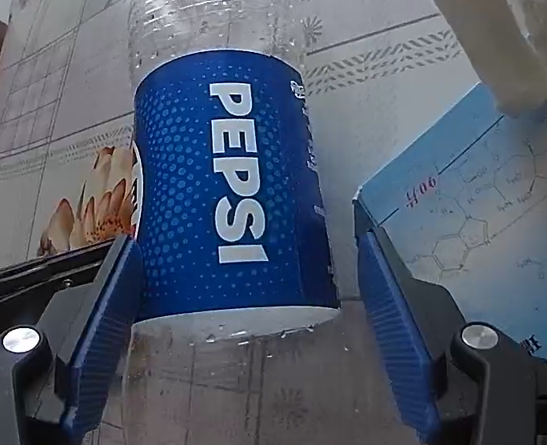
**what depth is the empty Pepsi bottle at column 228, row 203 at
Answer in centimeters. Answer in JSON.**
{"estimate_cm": 11.6}

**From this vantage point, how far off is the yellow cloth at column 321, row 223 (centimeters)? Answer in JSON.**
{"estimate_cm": null}

